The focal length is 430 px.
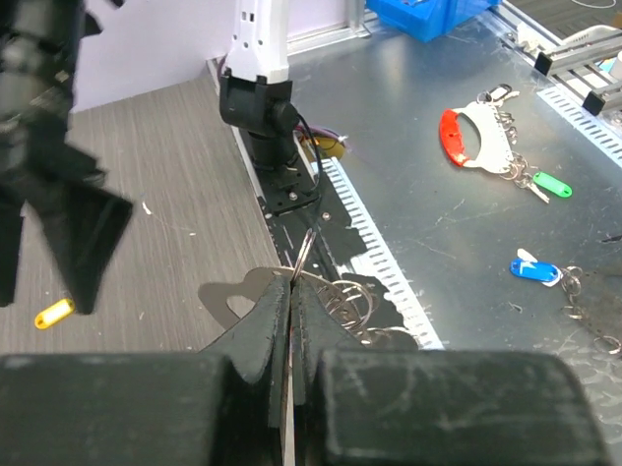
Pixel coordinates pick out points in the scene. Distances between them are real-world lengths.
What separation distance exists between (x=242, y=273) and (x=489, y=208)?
32.1 centimetres

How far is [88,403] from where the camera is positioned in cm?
3.2

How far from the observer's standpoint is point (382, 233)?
0.536m

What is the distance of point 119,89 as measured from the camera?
76.1 cm

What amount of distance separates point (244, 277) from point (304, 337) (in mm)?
432

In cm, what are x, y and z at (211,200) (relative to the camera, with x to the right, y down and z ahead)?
(-14.1, -4.6, 59.3)

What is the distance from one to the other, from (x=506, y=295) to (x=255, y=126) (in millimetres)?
349

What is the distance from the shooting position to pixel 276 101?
510 mm

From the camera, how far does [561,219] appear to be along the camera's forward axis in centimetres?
52.8

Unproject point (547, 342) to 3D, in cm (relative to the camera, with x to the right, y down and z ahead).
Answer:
(24.2, 11.2, 44.0)

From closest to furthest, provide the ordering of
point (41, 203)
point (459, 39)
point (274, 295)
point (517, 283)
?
point (274, 295) < point (41, 203) < point (517, 283) < point (459, 39)

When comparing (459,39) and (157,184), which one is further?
(459,39)

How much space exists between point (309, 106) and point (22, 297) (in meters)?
0.495

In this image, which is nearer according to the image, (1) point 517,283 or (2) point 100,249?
(2) point 100,249

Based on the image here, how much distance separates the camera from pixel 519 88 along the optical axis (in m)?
0.680

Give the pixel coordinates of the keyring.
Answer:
(225, 296)

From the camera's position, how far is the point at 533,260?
0.495 metres

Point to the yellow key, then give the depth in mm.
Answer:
[54, 314], 498 mm

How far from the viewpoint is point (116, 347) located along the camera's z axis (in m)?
0.471
